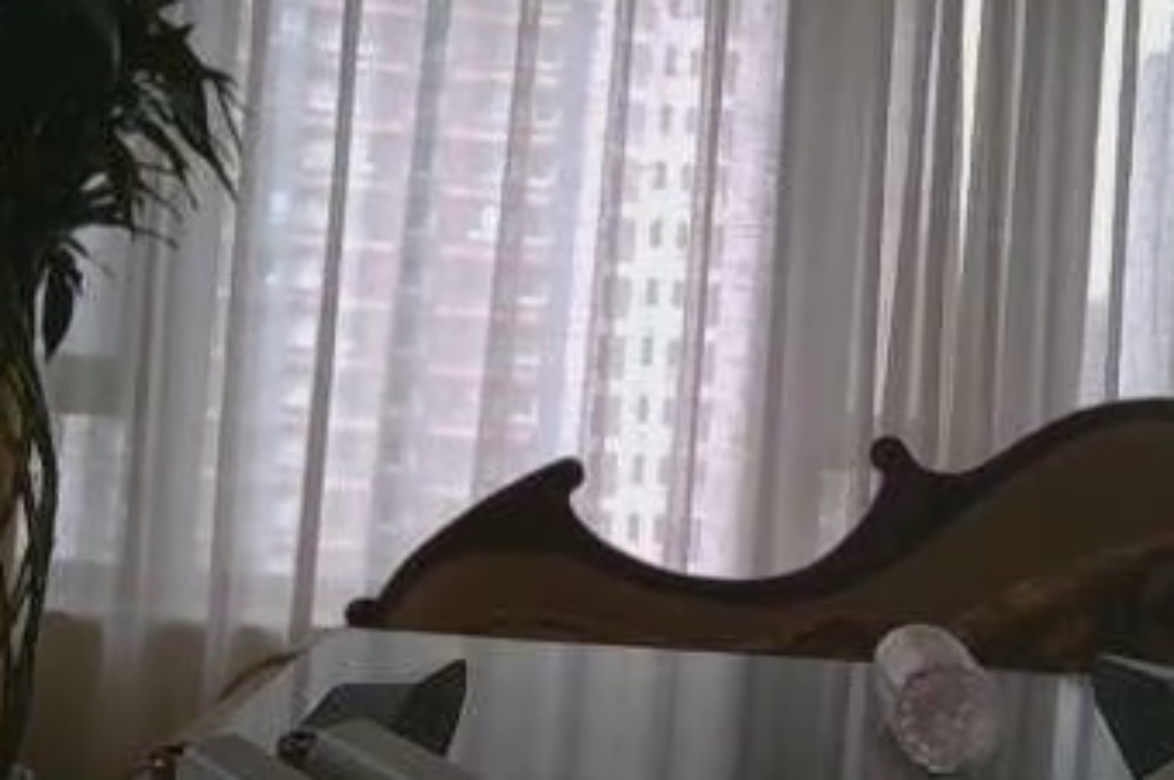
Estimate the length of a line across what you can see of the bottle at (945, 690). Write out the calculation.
Actual size ≈ 6.6 cm
Endpoints: (884, 721), (986, 670)
Apparent size = √((986 − 884)² + (721 − 670)²) = 114 px
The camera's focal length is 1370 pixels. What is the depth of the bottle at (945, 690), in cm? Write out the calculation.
Distance = focal length × actual size / apparent size = 1370 × 6.6 / 114 = 79.3 cm
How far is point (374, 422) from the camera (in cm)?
282.9
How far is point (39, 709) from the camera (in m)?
2.790
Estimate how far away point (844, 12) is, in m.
2.952
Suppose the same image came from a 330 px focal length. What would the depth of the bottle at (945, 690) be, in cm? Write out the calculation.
Distance = focal length × actual size / apparent size = 330 × 6.6 / 114 = 19.1 cm
